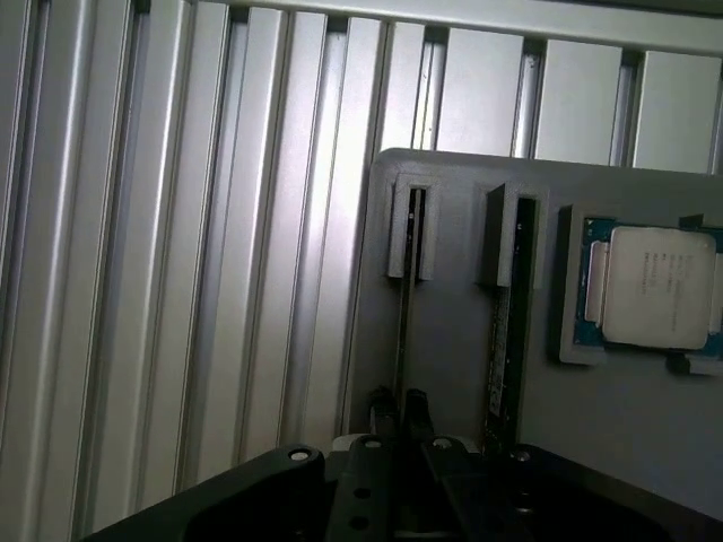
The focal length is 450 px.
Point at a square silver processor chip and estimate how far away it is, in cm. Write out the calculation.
Location: (661, 268)
Edges: (652, 347), (665, 228)
Size in pixels = √((665 − 652)² + (347 − 228)²) = 120 px
Real size ≈ 4.2 cm
Distance from the camera = focal length × real size / size in pixels = 450 × 4.2 / 120 = 15.8 cm
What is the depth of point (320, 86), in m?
0.181
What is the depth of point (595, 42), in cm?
17.7
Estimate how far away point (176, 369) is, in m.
0.181
